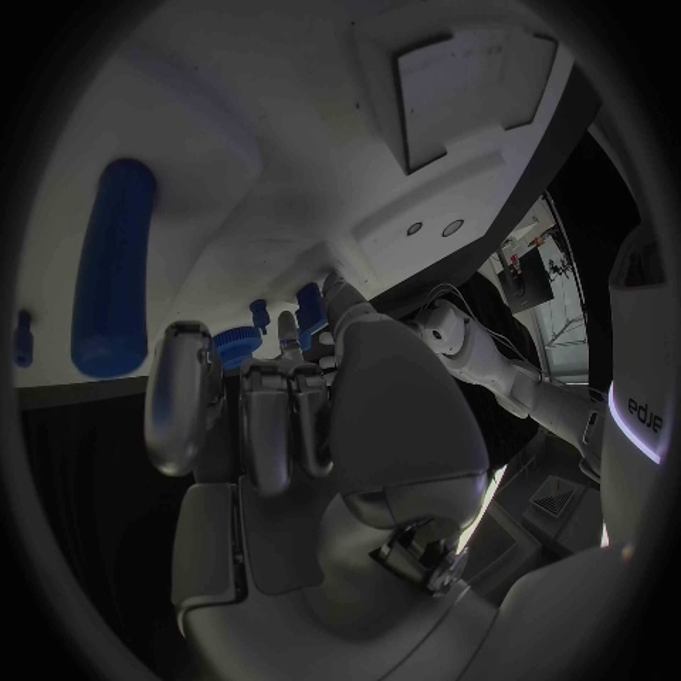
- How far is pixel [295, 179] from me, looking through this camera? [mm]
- Approx. 71 millimeters.
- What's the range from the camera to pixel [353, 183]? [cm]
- Approx. 8.6 centimeters.
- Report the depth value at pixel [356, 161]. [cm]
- Approx. 7.4 centimeters.
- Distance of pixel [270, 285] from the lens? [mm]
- Approx. 139 millimeters.
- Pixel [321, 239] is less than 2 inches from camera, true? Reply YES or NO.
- NO.
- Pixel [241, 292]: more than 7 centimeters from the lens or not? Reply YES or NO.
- YES.
